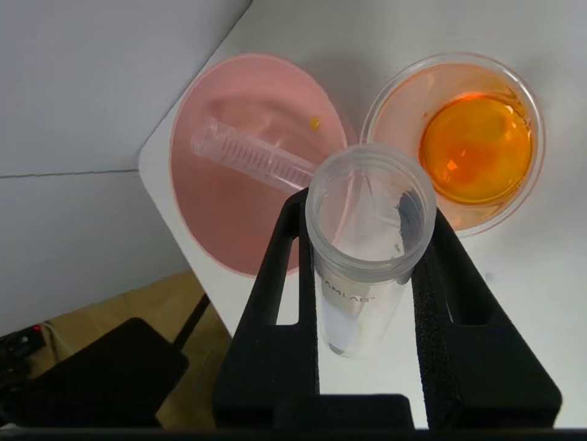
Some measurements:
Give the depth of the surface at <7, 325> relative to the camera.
It's roughly 61.8 cm from the lens.
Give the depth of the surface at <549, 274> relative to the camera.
It's roughly 24.4 cm from the lens.
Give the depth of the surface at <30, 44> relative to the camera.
It's roughly 26.5 cm from the lens.
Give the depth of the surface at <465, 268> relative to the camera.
It's roughly 8.8 cm from the lens.
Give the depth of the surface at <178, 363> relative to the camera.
It's roughly 116.3 cm from the lens.
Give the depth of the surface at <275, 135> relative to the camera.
It's roughly 32.2 cm from the lens.
